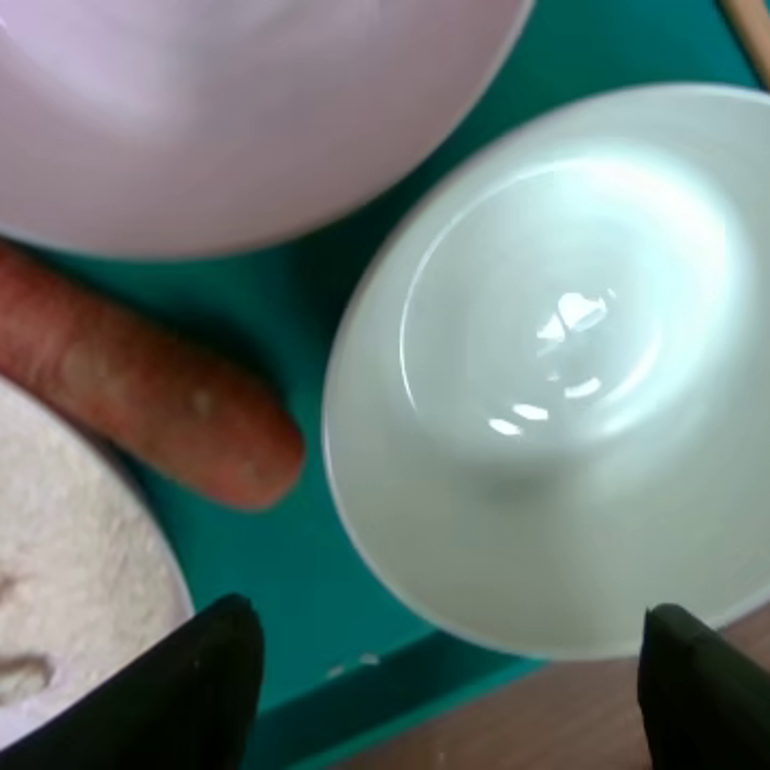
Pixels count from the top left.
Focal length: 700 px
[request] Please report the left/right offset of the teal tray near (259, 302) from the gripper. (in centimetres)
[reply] That's 4.4 cm to the left.
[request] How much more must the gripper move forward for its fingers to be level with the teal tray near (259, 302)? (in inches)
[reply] I'd say 3.2 in.
